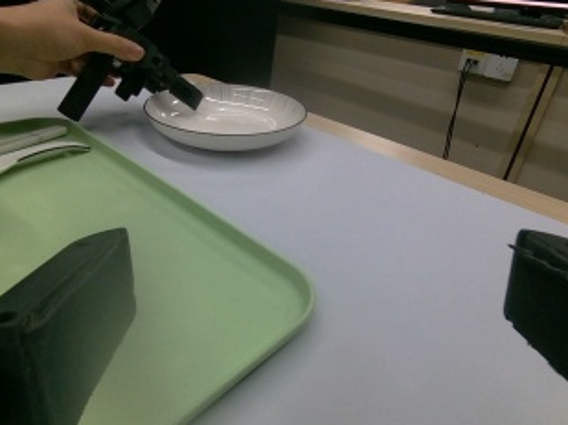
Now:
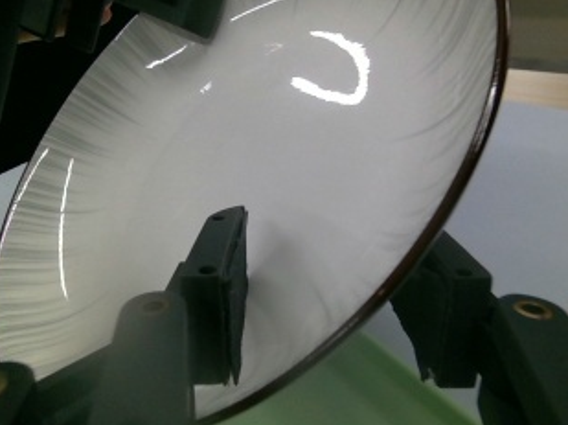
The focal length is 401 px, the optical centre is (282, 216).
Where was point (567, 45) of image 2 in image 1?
[401, 137]
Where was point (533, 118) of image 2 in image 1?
[347, 147]
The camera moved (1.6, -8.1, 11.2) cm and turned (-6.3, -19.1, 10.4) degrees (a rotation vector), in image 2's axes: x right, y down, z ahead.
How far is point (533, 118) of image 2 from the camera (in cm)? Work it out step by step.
In image 1: (347, 147)
Lens distortion: small
With the camera's turn undone = (347, 147) rotated by (6.3, 19.1, -10.4) degrees = (481, 64)
Parallax in y = 64 - 118 = -54 px
Pixels from centre = 64 - 216 = -152 px
Depth = (focal length * move down - pixels from centre * move ahead) / parallax = (401 * (-8.1) - (-152) * 11.2) / (-54) = (-3248.1 - (-1702.4)) / (-54) = -1545.7 / (-54) = 28.6 cm
